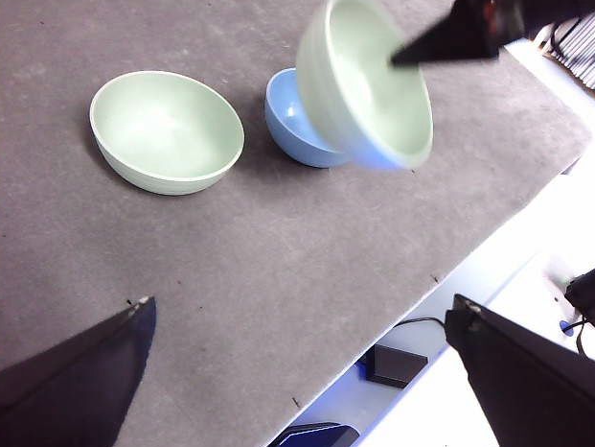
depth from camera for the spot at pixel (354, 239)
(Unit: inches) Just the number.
19.1

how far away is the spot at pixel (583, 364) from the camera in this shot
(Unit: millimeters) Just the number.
89

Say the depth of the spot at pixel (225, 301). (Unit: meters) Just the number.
0.388

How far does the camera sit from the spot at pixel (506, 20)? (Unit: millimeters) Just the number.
324

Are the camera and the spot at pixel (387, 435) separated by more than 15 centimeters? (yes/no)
Yes.

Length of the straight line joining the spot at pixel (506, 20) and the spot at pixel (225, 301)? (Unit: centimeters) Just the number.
31.8

